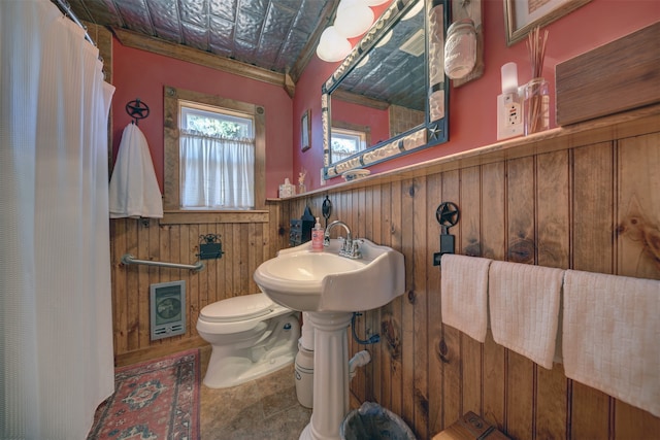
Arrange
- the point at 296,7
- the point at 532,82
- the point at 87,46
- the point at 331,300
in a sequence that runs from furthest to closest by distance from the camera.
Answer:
the point at 296,7, the point at 87,46, the point at 331,300, the point at 532,82

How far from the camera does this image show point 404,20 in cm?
97

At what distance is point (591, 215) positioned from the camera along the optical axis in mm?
501

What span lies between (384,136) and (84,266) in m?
1.48

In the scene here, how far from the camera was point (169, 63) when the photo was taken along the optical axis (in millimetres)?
1771

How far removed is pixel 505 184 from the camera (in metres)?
0.63

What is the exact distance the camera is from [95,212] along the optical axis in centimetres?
115

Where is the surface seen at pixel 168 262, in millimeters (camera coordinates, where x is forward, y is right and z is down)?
(1743, -1230, 322)

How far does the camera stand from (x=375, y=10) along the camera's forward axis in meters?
1.14

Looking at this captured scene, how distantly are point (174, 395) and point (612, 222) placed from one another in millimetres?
2002

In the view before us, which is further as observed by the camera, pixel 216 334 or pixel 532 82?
pixel 216 334

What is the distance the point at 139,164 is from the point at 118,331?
117 centimetres

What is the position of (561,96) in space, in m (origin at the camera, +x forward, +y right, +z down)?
(0.43, 0.43, -0.23)

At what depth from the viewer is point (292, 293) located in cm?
74

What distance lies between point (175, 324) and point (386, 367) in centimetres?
160

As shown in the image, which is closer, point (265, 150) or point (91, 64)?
point (91, 64)

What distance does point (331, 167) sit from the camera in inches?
60.1

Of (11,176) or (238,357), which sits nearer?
(11,176)

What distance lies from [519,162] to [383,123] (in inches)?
24.9

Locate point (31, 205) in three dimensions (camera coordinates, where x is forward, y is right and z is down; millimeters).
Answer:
(806, -1052, -51)

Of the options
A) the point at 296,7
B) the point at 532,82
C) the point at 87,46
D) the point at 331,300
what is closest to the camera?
the point at 532,82

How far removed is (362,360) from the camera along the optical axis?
3.54 feet

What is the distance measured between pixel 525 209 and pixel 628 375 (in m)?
0.36
